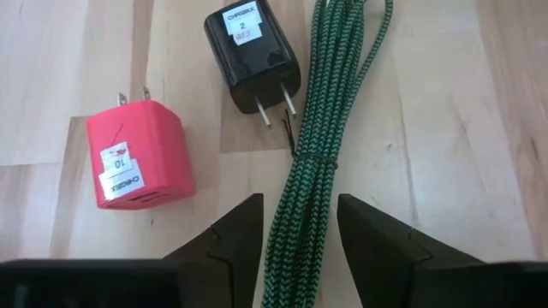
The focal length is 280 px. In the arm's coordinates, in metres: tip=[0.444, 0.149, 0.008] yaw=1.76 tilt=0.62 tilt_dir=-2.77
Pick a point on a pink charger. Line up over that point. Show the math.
Pink charger: pixel (137, 154)
Where the gripper would land: (303, 204)
Error right in the image ≈ -0.065 m
Error up in the image ≈ 0.018 m
Image right, in the arm's axes = (cos(yaw), sin(yaw)) = (cos(1.76), sin(1.76)) = (-0.188, 0.982)
Image up, in the arm's axes = (-sin(yaw), cos(yaw)) = (-0.982, -0.188)
Move = error right × image right + error up × image up = -0.065 × (-0.188, 0.982) + 0.018 × (-0.982, -0.188) = (-0.005, -0.067) m
New position = tip + move = (0.444, 0.149) + (-0.005, -0.067) = (0.439, 0.082) m
Length of the move = √((-0.005)² + (-0.067)²) = 0.067 m
Lined up before moving (within 0.02 m)? 0.067 ≥ 0.02, so no
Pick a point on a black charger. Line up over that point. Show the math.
Black charger: pixel (253, 53)
Where the gripper would land: (303, 204)
Error right in the image ≈ -0.020 m
Error up in the image ≈ 0.061 m
Image right, in the arm's axes = (cos(yaw), sin(yaw)) = (cos(1.76), sin(1.76)) = (-0.188, 0.982)
Image up, in the arm's axes = (-sin(yaw), cos(yaw)) = (-0.982, -0.188)
Move = error right × image right + error up × image up = -0.020 × (-0.188, 0.982) + 0.061 × (-0.982, -0.188) = (-0.056, -0.031) m
New position = tip + move = (0.444, 0.149) + (-0.056, -0.031) = (0.388, 0.118) m
Length of the move = √((-0.056)² + (-0.031)²) = 0.064 m
Lined up before moving (within 0.02 m)? 0.064 ≥ 0.02, so no
